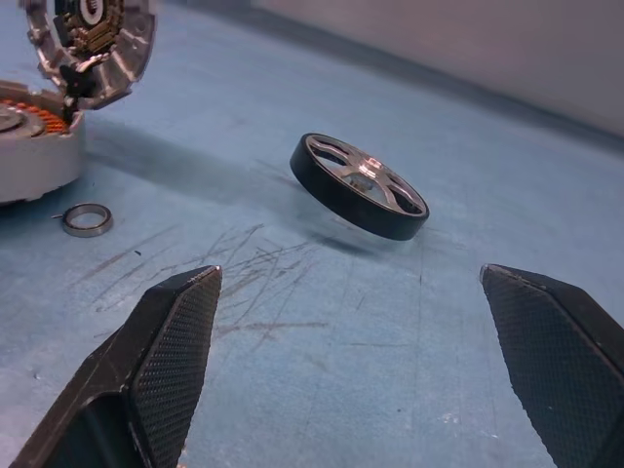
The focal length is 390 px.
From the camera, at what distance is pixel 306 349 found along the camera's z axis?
0.534 ft

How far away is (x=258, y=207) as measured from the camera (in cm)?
22.2

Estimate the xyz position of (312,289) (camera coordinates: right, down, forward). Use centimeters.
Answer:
(0.2, 2.7, 18.8)

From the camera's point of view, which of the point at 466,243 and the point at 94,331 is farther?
the point at 466,243

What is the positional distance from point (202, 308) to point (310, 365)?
8.1 cm

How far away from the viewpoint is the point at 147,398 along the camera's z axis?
0.207 ft

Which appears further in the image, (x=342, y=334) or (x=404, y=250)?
(x=404, y=250)

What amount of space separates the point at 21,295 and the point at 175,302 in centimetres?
10.8

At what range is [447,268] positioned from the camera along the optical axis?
229mm

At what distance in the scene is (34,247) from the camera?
0.537 ft

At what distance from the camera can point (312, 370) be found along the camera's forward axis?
0.157 metres

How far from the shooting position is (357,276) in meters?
0.202

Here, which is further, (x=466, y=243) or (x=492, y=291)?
(x=466, y=243)

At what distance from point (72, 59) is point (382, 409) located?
20.5 centimetres

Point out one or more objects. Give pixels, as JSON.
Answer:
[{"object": "small metal ring", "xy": [85, 219]}]

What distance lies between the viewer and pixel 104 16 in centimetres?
16.9

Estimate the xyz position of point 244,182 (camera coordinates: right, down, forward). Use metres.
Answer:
(-0.039, -0.032, 0.236)

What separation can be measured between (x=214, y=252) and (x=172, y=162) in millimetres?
79
